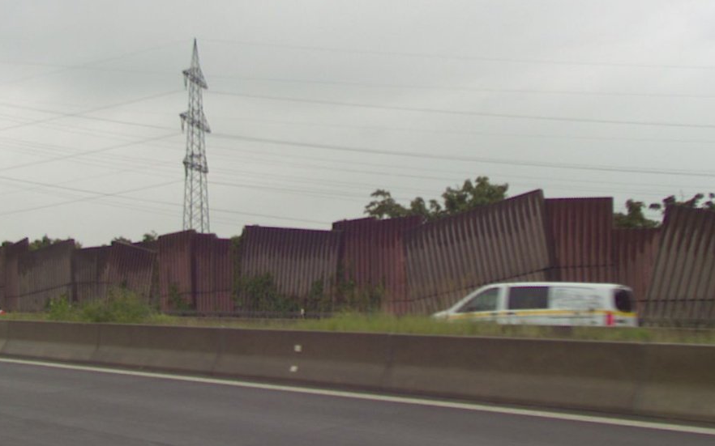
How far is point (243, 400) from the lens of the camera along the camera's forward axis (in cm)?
1095

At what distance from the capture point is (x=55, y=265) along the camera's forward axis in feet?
175

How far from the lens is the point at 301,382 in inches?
486

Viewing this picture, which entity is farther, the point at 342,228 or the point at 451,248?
the point at 342,228

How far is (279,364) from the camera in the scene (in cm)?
1284

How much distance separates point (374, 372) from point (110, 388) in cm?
418

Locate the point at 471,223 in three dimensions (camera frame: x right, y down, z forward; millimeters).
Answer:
(4747, 55, 35001)

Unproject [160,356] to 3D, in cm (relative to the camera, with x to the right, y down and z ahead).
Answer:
(-364, 239, 1454)

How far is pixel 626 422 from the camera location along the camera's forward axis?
29.6 feet

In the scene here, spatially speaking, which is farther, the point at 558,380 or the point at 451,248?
the point at 451,248

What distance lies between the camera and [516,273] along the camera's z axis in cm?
3349

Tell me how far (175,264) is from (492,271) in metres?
20.0

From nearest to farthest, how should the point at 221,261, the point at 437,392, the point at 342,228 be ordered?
the point at 437,392, the point at 342,228, the point at 221,261

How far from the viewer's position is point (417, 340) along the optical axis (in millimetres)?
11402

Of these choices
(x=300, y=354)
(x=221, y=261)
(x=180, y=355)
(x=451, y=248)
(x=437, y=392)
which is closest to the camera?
(x=437, y=392)

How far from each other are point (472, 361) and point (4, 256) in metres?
53.8

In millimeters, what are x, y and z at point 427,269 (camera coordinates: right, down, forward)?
(3039, 2020, 36062)

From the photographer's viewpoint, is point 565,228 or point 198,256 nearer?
point 565,228

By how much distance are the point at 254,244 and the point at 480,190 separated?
11.9 metres

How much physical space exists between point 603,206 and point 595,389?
23179 millimetres

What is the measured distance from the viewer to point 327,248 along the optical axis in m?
39.5

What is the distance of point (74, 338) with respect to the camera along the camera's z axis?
53.0 ft

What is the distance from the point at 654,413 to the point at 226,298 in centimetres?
3597
